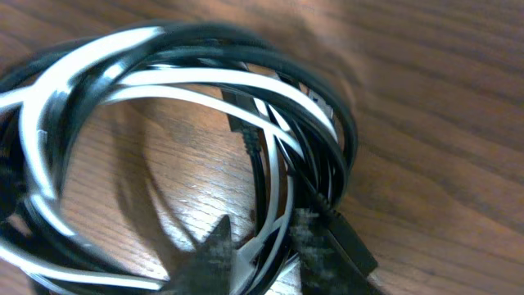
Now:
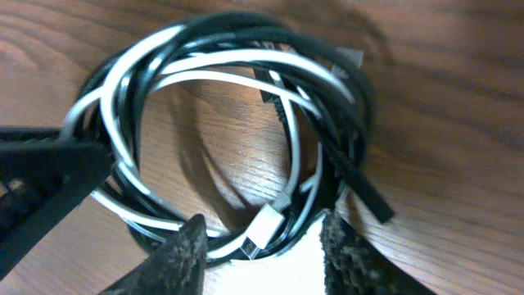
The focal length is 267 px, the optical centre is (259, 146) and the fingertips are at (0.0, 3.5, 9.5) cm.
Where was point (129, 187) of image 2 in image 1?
[44, 227]
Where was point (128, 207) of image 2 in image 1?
[35, 257]
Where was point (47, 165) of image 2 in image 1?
out of view
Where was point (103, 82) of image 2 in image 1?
[33, 82]
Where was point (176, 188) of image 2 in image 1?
[105, 226]
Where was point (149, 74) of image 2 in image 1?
[104, 82]
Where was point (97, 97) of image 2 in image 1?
[18, 101]
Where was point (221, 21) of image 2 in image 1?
[209, 33]
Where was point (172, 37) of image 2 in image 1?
[145, 41]
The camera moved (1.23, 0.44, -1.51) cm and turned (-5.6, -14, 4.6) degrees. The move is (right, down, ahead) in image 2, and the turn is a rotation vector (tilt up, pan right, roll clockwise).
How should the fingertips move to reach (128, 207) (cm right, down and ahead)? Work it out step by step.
Same point in image 1: (35, 257)
Lens distortion: small
With the camera's turn undone = (35, 257) rotated by (5.6, 14, -4.6) degrees = (140, 226)
Parallax in y = 226 - 207 = 19 px
Pixels from centre = 226 - 146 = 80 px
Depth = (focal length * move down - pixels from centre * move ahead) / parallax = (267 * 0.44 - 80 * (-1.51)) / 19 = (117.48 - (-120.8)) / 19 = 238.28 / 19 = 12.5 cm
Right of the camera = (x - centre x) * depth / focal length = (128 - 259) * 12.5 / 267 = -6.1 cm
Down from the camera = (y - centre y) * depth / focal length = (207 - 146) * 12.5 / 267 = 2.9 cm
Offset = (right, down, depth) - fingertips = (-6.1, 2.9, 12.5) - (0.0, 3.5, 9.5) = (-6.1, -0.6, 3.0) cm
Between the fingers? no
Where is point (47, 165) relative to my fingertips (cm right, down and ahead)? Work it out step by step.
Same point in image 1: out of view, so can't triangulate
Depth: about 8.8 cm
Right of the camera = (x - centre x) * depth / focal length = (47 - 259) * 8.8 / 267 = -7.0 cm
Down from the camera = (y - centre y) * depth / focal length = (165 - 146) * 8.8 / 267 = 0.6 cm
Offset = (right, down, depth) - fingertips = (-7.0, 0.6, 8.8) - (0.0, 3.5, 9.5) = (-7.0, -2.9, -0.7) cm
Between the fingers? no
